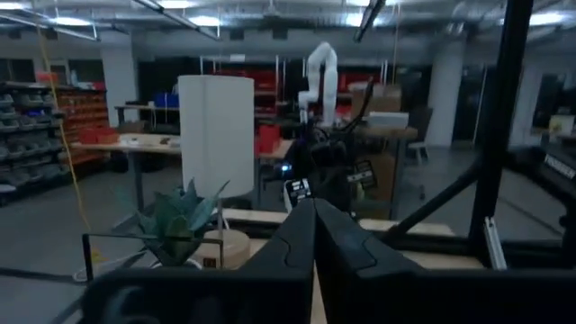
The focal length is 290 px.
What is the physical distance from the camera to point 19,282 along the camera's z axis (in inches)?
73.36

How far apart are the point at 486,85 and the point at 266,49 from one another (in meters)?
3.240

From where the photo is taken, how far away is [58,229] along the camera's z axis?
8.307ft

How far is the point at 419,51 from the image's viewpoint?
13.816 feet

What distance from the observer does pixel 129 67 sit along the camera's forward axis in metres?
4.410

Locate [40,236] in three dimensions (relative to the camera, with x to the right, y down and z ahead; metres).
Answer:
(-2.085, 0.595, 2.400)

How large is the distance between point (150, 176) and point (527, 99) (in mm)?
5250

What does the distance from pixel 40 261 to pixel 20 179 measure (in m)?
1.646

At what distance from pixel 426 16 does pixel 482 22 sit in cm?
76.2

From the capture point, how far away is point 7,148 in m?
3.027

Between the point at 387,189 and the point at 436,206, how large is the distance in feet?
6.203

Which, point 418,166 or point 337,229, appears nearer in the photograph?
point 337,229

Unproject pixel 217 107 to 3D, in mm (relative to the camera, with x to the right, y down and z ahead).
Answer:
(-142, -112, 568)

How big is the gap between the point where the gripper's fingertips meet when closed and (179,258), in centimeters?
43.4

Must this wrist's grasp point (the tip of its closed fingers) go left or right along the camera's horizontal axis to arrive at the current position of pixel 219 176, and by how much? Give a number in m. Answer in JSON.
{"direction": "left", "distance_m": 0.154}

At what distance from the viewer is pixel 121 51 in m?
4.410

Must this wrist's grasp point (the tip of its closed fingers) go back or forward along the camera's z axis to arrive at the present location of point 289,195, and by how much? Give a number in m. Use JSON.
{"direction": "forward", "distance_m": 0.492}

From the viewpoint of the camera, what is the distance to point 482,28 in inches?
160.20

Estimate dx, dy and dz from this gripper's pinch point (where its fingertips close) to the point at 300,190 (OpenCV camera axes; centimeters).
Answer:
(1.0, 3.3, 49.0)

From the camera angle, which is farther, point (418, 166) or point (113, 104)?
point (113, 104)

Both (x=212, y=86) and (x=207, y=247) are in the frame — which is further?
(x=207, y=247)

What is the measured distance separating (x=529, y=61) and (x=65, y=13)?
6.734 m

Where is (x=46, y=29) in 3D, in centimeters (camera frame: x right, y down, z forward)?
(-373.1, -207.3, 440.9)

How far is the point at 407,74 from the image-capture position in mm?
4265

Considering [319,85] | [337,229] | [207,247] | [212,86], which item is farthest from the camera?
[319,85]

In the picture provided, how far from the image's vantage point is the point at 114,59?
4420 millimetres

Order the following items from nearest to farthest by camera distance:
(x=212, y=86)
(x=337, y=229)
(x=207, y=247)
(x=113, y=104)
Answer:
(x=337, y=229) → (x=212, y=86) → (x=207, y=247) → (x=113, y=104)
